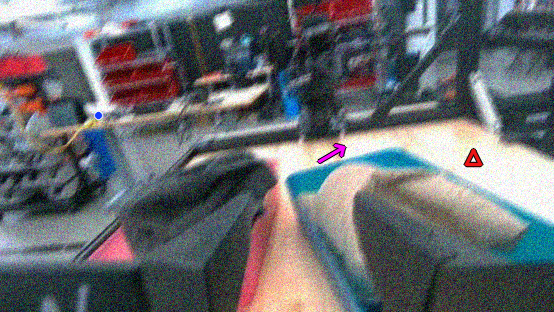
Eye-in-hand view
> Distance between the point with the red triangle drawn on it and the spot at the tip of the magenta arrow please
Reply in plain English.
Straight line: 25.6 centimeters.
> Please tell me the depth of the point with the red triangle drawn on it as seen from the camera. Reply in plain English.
Its depth is about 50.8 centimeters.
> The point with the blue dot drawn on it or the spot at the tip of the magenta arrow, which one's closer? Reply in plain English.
That's the spot at the tip of the magenta arrow.
